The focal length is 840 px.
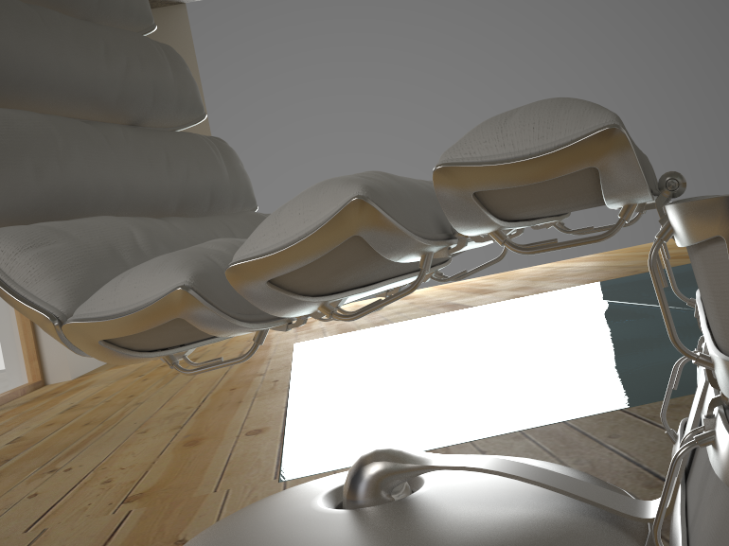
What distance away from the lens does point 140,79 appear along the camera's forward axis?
3.45 feet

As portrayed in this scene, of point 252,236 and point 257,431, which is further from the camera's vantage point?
point 257,431

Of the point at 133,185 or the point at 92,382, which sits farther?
the point at 92,382

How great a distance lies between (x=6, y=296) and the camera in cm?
68

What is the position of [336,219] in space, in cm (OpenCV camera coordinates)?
(-2, -4, 57)

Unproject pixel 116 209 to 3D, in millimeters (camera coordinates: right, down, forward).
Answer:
(-268, -69, 903)

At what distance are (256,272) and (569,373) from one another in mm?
1218

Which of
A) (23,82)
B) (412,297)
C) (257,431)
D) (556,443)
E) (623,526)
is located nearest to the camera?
(623,526)

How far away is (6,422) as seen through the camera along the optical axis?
111 inches

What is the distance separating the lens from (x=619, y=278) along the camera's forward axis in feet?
12.3

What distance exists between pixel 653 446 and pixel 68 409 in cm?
224

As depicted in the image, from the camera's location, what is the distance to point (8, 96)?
88 cm

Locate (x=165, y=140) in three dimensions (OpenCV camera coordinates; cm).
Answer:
(-24, -16, 100)

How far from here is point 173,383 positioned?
9.84 feet

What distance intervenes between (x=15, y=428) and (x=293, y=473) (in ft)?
5.32

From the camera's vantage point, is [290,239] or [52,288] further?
[52,288]

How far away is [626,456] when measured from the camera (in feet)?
3.47

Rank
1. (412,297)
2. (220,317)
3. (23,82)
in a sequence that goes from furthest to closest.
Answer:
(412,297)
(23,82)
(220,317)

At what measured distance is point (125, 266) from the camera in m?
0.74

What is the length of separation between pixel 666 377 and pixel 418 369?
2.58 feet

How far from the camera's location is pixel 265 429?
5.70 feet

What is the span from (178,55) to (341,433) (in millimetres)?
735

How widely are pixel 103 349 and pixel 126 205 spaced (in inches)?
11.2
